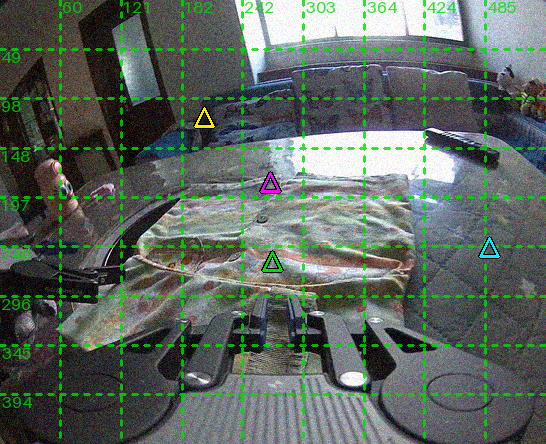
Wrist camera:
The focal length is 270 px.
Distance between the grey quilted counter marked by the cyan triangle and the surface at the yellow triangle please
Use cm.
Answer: The grey quilted counter marked by the cyan triangle and the surface at the yellow triangle sit about 200.5 cm from each other.
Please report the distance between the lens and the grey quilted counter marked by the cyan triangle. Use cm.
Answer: The image puts the grey quilted counter marked by the cyan triangle at a depth of 19.7 cm.
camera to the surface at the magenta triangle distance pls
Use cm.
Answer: The surface at the magenta triangle has a depth from the camera of 37.6 cm.
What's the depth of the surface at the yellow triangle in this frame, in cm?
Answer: The depth of the surface at the yellow triangle is 187.1 cm.
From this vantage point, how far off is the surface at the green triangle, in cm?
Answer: The surface at the green triangle is at a depth of 24.0 cm.
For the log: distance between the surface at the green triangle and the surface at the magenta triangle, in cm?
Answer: The straight-line distance between the surface at the green triangle and the surface at the magenta triangle is 16.4 cm.
